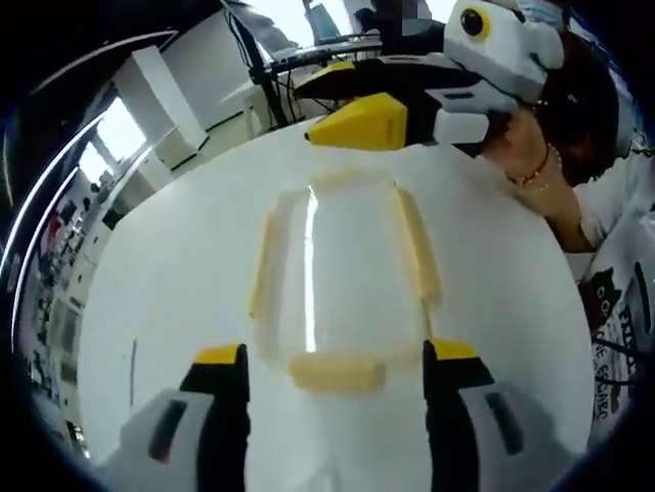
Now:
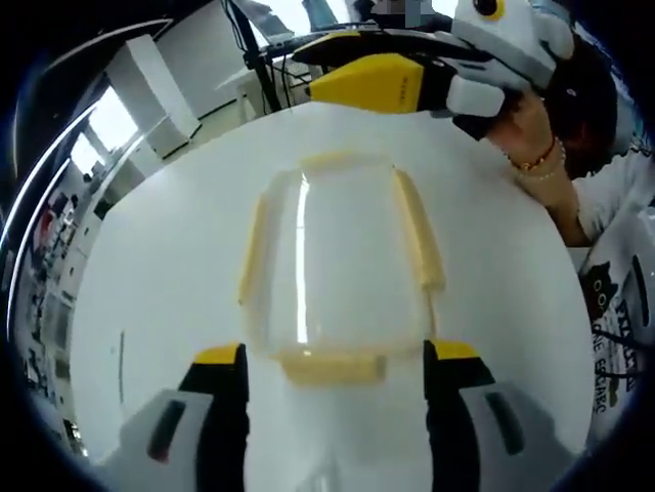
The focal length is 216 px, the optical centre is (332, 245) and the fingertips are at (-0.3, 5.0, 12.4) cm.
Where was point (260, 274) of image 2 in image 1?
[269, 288]
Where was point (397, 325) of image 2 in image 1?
[395, 335]
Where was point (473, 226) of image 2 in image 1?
[469, 240]
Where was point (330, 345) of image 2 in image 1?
[334, 353]
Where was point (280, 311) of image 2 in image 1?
[289, 322]
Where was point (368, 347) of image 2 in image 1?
[369, 356]
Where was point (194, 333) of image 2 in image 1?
[205, 342]
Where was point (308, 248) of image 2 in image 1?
[316, 264]
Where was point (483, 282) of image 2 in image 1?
[478, 294]
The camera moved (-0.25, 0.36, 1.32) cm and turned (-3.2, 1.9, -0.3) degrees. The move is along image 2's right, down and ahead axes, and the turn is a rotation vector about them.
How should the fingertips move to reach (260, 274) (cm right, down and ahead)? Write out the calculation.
Match in image 1: (269, 288)
Lens distortion: small
With the camera's turn undone = (269, 288) rotated by (3.2, -1.9, 0.3) degrees = (262, 276)
Parallax in x = 262 − 260 = 2 px, too small to triangulate
Depth ≈ 18.0 cm
Right of the camera ≈ -6.3 cm
Down from the camera ≈ 2.5 cm
Offset = (right, down, depth) − fingertips = (-6.3, 2.5, 18.0) − (-0.3, 5.0, 12.4) = (-6.0, -2.5, 5.6) cm
Between the fingers? no
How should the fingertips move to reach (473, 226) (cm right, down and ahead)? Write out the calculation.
Match in image 1: (469, 240)
Lens distortion: too large to triangulate
Depth ≈ 15.8 cm
Right of the camera ≈ 12.1 cm
Down from the camera ≈ -1.6 cm
Offset = (right, down, depth) − fingertips = (12.1, -1.6, 15.8) − (-0.3, 5.0, 12.4) = (12.4, -6.6, 3.4) cm
Between the fingers? no
